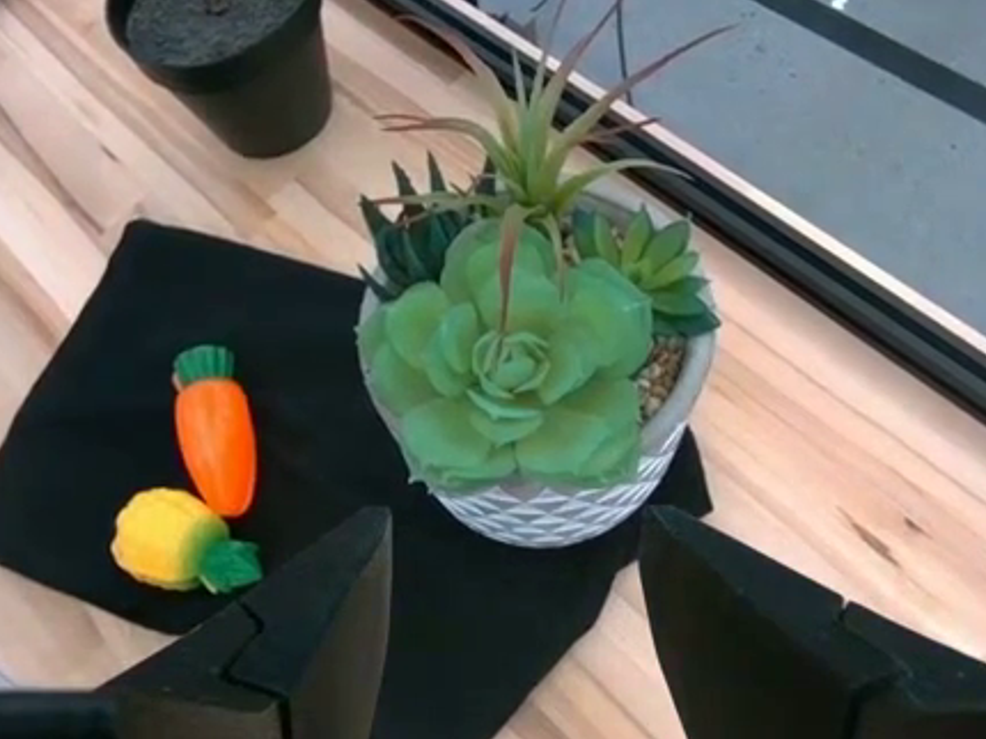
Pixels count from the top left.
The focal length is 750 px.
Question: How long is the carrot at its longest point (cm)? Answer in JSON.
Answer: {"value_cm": 9.5}

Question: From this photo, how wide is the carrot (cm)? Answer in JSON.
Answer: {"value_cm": 3.9}

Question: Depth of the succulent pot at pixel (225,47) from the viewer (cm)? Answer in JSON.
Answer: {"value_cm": 40.8}

